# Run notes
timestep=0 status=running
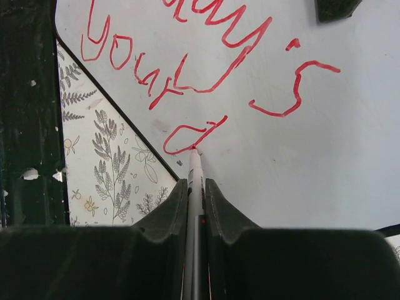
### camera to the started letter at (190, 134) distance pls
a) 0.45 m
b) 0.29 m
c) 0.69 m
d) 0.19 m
d) 0.19 m

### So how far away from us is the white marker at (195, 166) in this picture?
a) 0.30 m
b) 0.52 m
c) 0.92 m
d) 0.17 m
d) 0.17 m

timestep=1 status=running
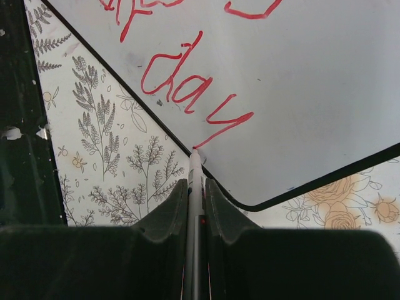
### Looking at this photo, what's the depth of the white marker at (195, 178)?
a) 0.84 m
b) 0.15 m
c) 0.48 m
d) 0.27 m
b) 0.15 m

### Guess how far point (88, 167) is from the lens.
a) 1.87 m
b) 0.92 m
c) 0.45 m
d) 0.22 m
d) 0.22 m

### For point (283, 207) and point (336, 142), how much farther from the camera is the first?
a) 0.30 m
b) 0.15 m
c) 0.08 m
c) 0.08 m

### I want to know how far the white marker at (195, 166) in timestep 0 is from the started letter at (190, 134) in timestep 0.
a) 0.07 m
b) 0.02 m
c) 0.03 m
c) 0.03 m

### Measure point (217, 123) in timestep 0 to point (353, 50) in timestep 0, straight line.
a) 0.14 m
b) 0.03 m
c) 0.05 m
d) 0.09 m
d) 0.09 m

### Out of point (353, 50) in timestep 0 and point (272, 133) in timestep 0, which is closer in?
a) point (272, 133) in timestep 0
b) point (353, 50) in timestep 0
b) point (353, 50) in timestep 0

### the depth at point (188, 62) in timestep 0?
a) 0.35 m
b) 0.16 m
b) 0.16 m

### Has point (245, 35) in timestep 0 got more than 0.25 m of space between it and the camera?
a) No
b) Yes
a) No

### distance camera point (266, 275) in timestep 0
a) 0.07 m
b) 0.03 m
b) 0.03 m

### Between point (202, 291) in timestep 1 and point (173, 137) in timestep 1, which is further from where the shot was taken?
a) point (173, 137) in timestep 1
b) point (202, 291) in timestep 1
a) point (173, 137) in timestep 1

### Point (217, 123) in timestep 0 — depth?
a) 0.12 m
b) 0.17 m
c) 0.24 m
b) 0.17 m

